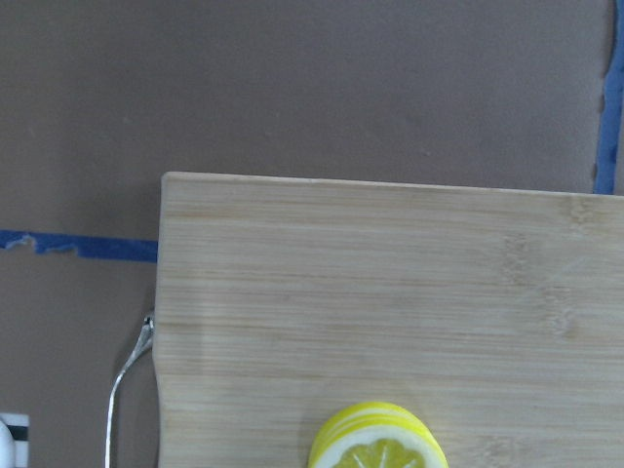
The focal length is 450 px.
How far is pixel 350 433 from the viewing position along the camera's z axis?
0.624ft

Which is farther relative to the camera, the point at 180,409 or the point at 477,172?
the point at 477,172

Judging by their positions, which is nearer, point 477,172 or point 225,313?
point 225,313

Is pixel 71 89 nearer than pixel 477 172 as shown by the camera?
Yes

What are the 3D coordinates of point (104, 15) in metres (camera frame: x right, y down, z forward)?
(-0.096, -0.100, 0.206)

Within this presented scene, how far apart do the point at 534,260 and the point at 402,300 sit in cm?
6.6

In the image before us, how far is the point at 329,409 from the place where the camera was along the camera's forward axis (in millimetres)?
211

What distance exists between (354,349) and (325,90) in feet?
0.41

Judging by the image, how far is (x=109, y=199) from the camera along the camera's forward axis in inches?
8.35

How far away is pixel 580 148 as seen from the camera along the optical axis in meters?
0.23

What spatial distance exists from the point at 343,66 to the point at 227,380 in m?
0.16

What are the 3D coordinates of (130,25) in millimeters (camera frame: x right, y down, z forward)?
(-84, -95, 207)

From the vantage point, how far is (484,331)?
0.21 metres

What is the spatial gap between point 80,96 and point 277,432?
180 millimetres

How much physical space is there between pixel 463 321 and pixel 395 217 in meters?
0.06

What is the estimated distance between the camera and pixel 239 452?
0.21 metres

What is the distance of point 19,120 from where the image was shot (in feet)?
0.68

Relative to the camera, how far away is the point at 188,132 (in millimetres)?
210

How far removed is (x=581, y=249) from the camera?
0.702 feet

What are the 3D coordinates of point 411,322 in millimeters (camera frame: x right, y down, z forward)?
(46, 42, 211)

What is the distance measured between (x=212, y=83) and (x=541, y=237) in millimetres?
171
